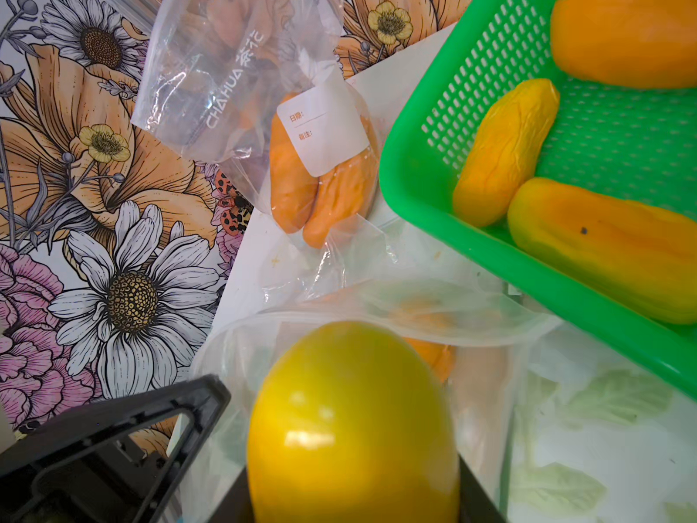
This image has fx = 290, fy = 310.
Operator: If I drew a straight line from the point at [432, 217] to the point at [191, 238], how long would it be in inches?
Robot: Approx. 21.8 inches
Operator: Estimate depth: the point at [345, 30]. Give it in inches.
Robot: Approx. 18.2 inches
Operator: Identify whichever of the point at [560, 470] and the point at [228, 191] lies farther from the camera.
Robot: The point at [228, 191]
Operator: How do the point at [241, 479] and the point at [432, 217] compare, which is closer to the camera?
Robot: The point at [241, 479]
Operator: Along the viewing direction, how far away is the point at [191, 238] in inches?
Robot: Approx. 23.7 inches
